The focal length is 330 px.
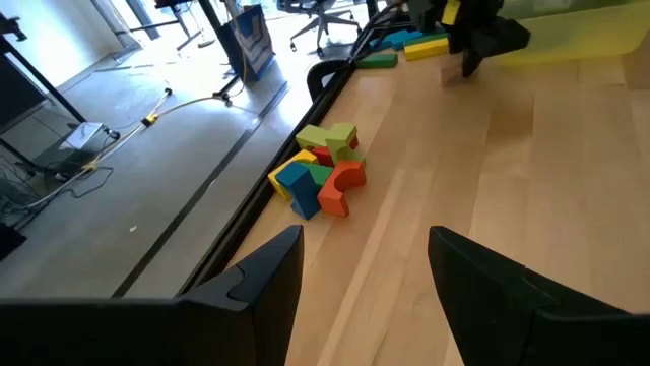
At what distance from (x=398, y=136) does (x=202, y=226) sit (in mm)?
1560

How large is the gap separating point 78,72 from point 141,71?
76.2 centimetres

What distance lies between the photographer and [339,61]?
588 mm

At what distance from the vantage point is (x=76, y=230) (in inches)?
81.41

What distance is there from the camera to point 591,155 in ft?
1.100

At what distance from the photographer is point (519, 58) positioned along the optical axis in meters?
0.470

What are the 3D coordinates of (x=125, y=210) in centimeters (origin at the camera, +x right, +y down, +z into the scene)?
(-127.7, 15.5, 205.7)

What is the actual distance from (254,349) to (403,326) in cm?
24.0

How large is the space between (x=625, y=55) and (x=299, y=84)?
236.1cm

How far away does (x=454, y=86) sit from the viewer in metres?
0.485

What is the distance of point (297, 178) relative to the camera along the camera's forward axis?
0.352m

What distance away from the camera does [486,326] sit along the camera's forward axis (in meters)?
0.072

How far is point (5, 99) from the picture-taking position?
2.358m

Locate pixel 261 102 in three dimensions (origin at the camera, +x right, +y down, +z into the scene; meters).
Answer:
(-0.524, -0.662, 2.589)

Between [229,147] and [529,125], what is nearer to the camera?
[529,125]

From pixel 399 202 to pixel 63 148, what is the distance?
3.328 metres

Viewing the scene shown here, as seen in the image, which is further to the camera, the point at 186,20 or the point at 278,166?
the point at 186,20

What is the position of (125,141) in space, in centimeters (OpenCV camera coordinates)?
(-171.3, -37.6, 275.9)

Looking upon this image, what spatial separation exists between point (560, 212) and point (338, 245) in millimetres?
212

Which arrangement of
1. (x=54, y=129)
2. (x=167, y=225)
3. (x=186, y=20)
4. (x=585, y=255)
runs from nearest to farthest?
(x=585, y=255) < (x=167, y=225) < (x=54, y=129) < (x=186, y=20)

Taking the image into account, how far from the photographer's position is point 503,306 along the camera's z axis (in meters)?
0.066

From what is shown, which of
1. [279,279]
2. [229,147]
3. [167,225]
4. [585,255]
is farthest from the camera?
[229,147]

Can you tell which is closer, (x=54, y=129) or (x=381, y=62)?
(x=381, y=62)
